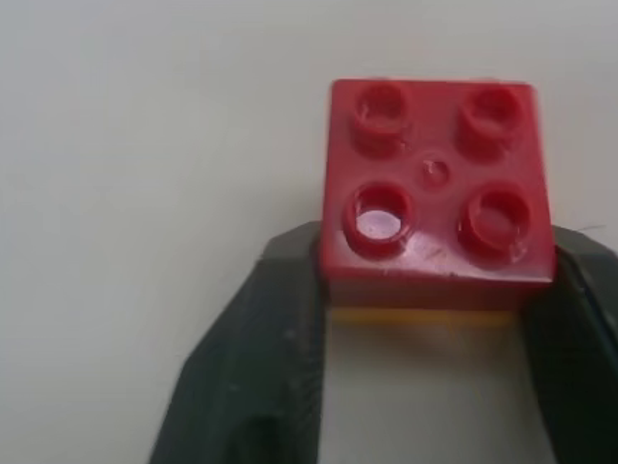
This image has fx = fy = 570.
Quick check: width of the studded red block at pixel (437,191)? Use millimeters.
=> 32
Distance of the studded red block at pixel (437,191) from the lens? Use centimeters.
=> 8.2
